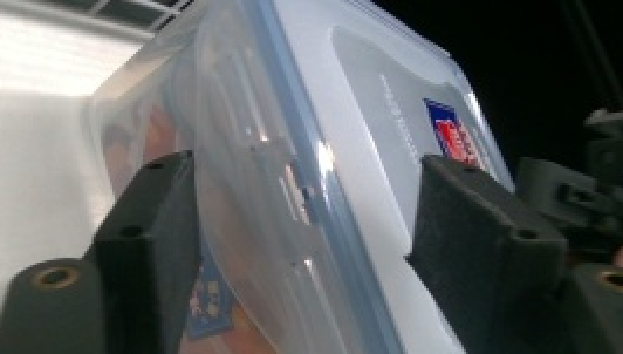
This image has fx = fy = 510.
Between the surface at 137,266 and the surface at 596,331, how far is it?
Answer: approx. 6.6 centimeters
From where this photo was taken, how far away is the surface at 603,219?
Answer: approx. 25.3 centimeters
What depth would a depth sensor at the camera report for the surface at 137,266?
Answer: approx. 7.9 centimeters
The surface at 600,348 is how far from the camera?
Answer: approx. 6.4 centimeters
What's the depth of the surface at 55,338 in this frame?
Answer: approx. 6.0 centimeters
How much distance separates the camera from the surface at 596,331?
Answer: approx. 6.7 centimeters
